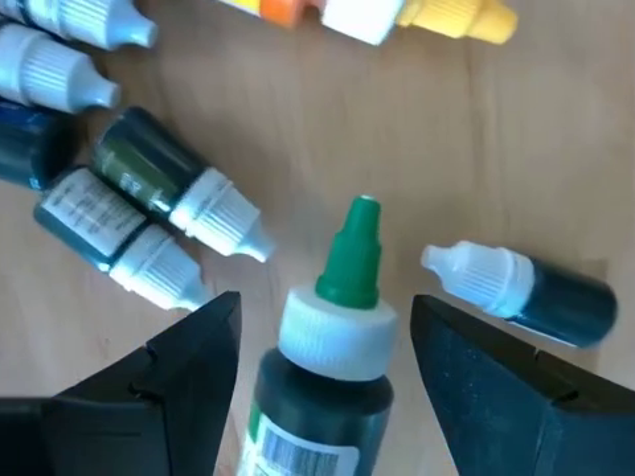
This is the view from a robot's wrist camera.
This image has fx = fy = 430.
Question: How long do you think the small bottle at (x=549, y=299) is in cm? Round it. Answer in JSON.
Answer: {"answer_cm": 5}

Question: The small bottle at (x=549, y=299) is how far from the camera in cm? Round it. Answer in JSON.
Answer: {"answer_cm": 10}

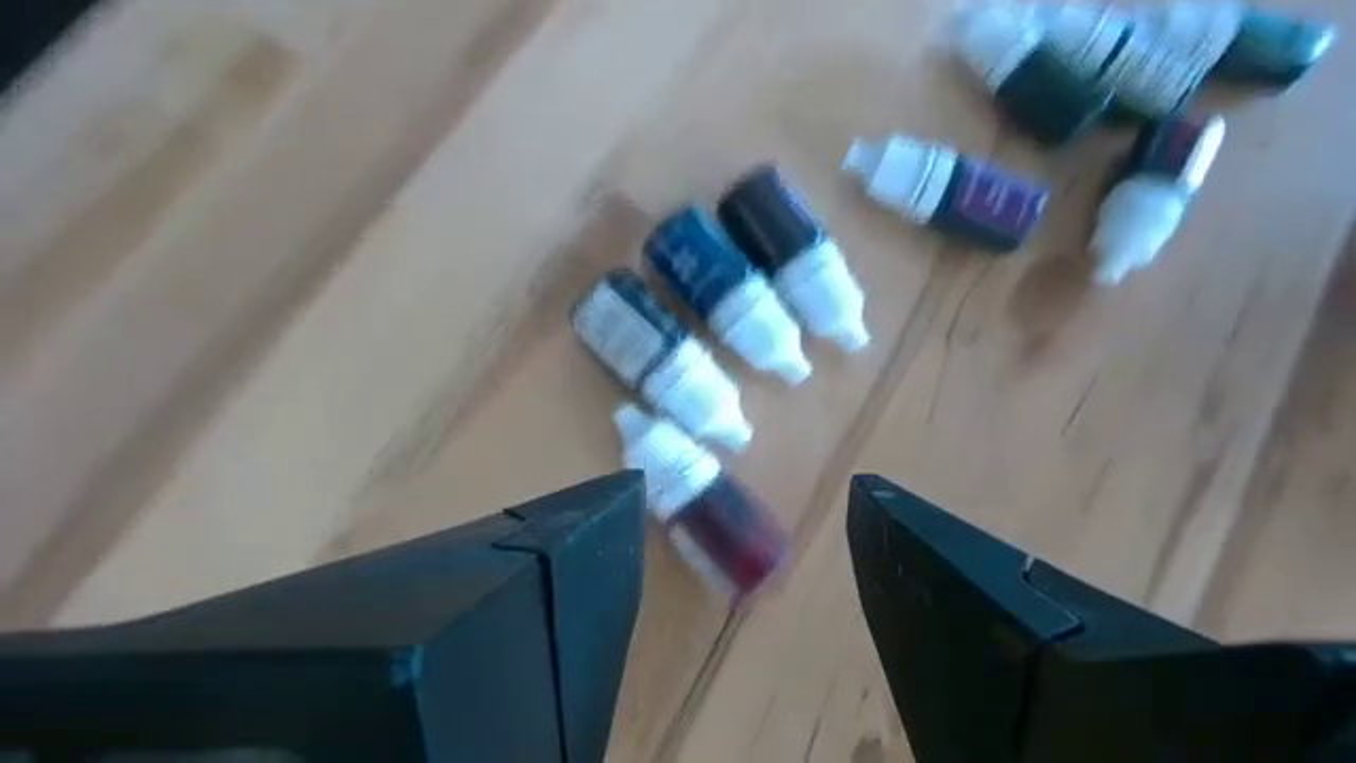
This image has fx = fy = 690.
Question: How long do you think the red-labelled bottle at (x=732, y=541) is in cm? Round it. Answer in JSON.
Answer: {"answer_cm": 5}

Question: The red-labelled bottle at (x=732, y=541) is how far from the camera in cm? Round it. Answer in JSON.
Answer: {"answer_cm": 15}

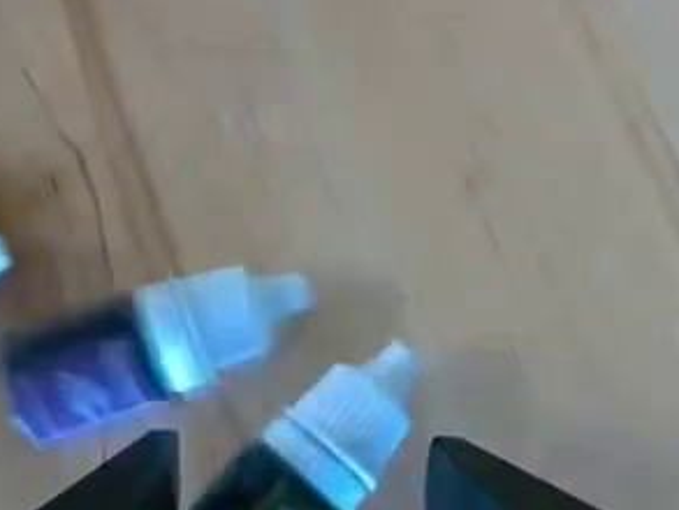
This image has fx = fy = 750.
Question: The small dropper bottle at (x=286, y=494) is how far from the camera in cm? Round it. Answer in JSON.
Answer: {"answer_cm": 10}

